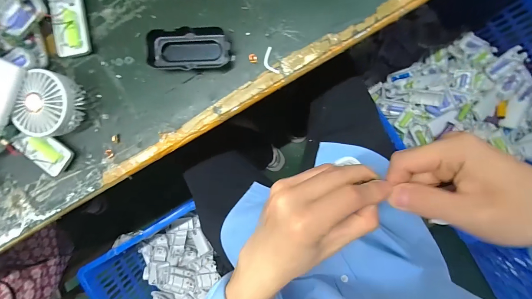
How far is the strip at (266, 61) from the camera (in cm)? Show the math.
Opposite edges: (269, 46), (278, 73)
Physical size ≈ 3.9 cm
Apparent size = √((278 − 269)² + (73 − 46)²) = 28 px
Focal length ≈ 260 px
Distance from the camera = focal length × physical size / apparent size = 260 × 3.9 / 28 = 36.2 cm
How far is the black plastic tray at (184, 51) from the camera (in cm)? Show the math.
Opposite edges: (147, 49), (231, 47)
Physical size ≈ 11.2 cm
Apparent size = √((231 − 147)² + (49 − 47)²) = 84 px
Distance from the camera = focal length × physical size / apparent size = 260 × 11.2 / 84 = 34.7 cm
